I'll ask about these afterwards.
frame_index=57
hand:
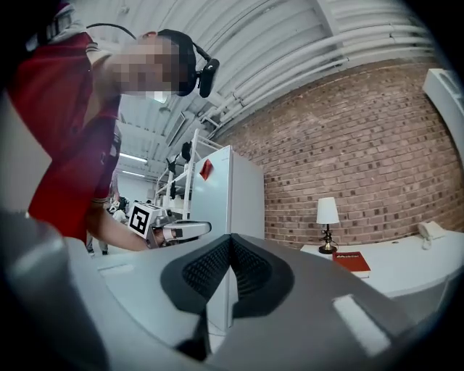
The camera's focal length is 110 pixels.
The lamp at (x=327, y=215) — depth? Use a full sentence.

The lamp at (x=327, y=215) sits 58.1 cm from the camera.

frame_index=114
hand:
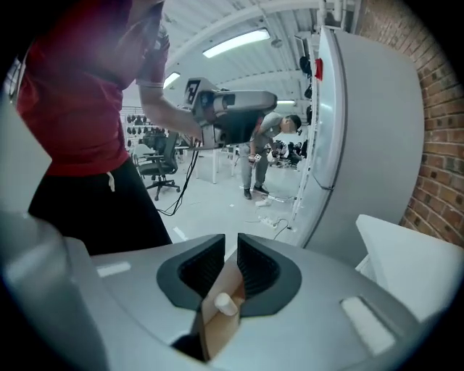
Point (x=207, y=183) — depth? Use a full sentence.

In camera coordinates, point (x=207, y=183) has a depth of 217.7 cm.

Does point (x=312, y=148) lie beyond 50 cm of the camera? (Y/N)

Y

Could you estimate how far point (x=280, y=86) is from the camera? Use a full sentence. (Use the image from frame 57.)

From the look of it, point (x=280, y=86) is 103.5 cm from the camera.

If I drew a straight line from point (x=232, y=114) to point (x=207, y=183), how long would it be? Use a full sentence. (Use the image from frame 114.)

Going straight from point (x=232, y=114) to point (x=207, y=183) covers 207.7 cm.

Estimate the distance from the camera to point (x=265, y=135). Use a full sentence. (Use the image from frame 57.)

Seen from the camera, point (x=265, y=135) lies at a depth of 133.7 cm.

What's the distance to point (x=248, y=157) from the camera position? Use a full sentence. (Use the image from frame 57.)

The depth of point (x=248, y=157) is 147.7 cm.

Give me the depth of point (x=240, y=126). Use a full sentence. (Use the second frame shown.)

From the lens, point (x=240, y=126) is about 18.8 cm away.

